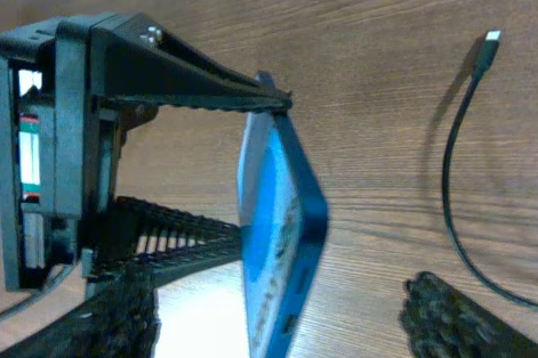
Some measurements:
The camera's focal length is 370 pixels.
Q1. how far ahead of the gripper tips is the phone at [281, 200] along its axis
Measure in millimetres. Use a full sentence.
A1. The approach depth from the fingertips to the phone at [281, 200] is about 33 millimetres.

